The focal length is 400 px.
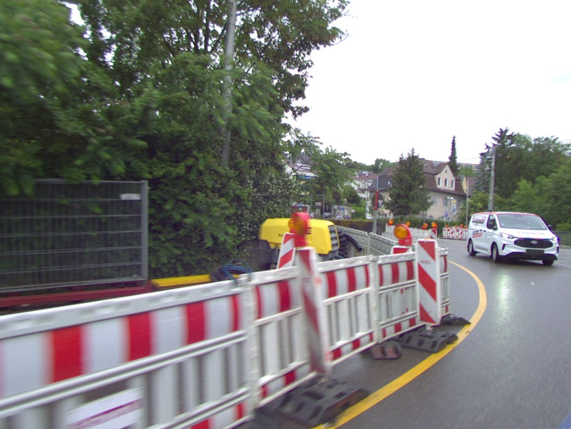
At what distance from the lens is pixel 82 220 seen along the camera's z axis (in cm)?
717

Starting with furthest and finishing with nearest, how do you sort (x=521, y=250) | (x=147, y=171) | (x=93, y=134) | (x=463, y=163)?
(x=463, y=163)
(x=521, y=250)
(x=147, y=171)
(x=93, y=134)

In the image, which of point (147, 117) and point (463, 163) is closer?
point (147, 117)

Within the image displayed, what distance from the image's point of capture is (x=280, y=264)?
8268mm

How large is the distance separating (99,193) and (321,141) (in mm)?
6366

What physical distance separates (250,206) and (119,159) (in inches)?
163

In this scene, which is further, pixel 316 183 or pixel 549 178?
pixel 549 178

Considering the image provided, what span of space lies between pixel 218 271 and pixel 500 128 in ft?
281

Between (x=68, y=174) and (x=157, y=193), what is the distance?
6.92 ft

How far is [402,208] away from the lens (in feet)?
197

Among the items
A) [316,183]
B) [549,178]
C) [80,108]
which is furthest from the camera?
[549,178]

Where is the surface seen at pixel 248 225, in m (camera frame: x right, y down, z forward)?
(-0.98, 0.28, 10.47)

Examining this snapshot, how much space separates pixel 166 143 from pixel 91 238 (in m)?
2.51

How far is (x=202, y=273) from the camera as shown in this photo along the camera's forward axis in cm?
863

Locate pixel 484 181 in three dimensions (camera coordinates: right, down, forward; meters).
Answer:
(31.30, -5.04, 65.07)

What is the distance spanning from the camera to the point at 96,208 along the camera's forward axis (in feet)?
23.0

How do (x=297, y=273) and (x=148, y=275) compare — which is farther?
(x=297, y=273)

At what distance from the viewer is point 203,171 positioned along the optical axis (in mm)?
9726

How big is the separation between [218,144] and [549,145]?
82.0 m

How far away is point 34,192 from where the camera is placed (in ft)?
22.0

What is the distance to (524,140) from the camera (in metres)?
76.9

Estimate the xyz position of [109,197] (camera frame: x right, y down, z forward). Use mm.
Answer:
(-3280, -304, 7261)

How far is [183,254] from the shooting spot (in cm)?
897
